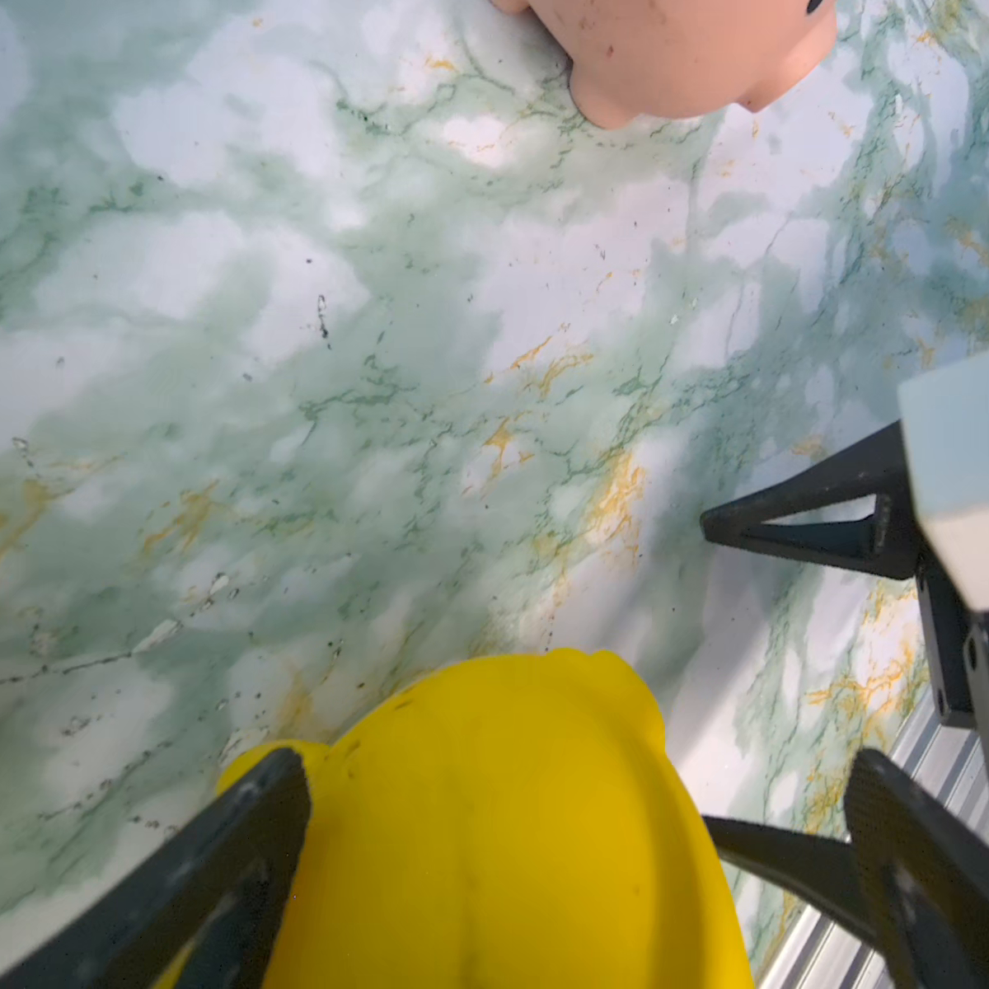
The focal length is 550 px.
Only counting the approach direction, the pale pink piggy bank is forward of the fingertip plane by 14 cm.
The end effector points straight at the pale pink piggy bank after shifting 3 cm right and 12 cm up.
